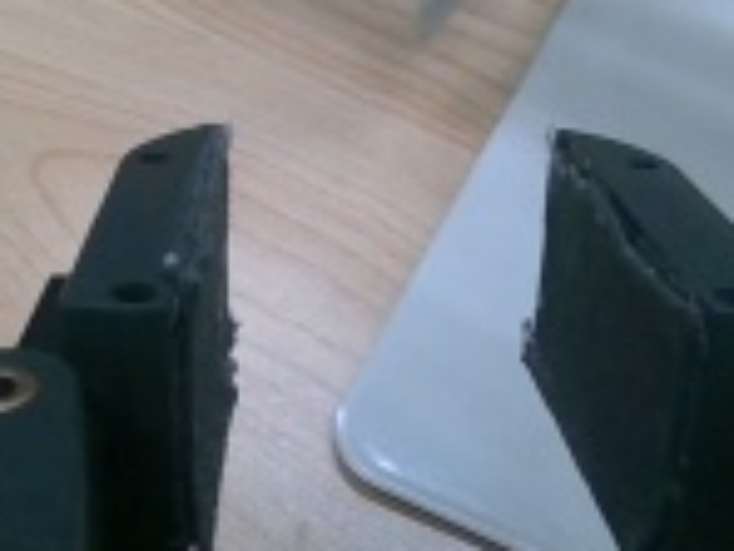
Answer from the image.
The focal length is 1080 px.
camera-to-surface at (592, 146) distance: 10 cm.
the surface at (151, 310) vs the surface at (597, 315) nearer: The surface at (151, 310).
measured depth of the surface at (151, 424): 8 cm.
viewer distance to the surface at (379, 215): 18 cm.
